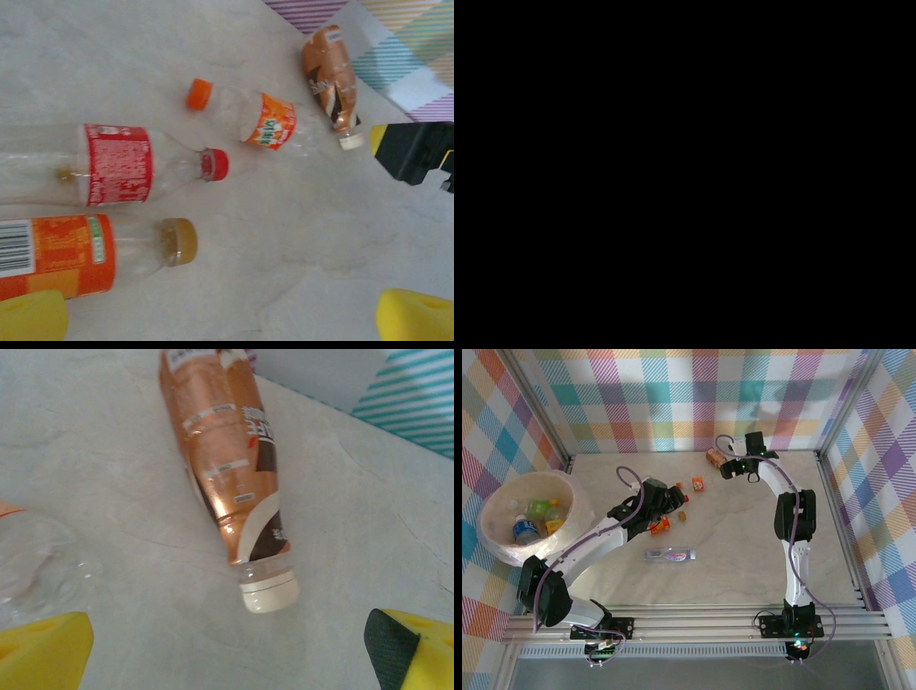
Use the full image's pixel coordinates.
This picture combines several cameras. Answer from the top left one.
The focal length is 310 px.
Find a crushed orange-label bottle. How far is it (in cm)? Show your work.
Pixel: (266, 121)
Edge pixels: (265, 146), (282, 101)
Size in pixels = sqrt((282 - 265)**2 + (146 - 101)**2) = 48 px
Actual size ~ 5.1 cm
Depth = focal length * actual size / size in pixels = 310 * 5.1 / 48 = 32.9 cm
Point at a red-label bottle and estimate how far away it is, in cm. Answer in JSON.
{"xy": [116, 163], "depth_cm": 21.6}
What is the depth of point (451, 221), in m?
0.58
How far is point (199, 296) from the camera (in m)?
0.29
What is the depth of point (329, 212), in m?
0.41
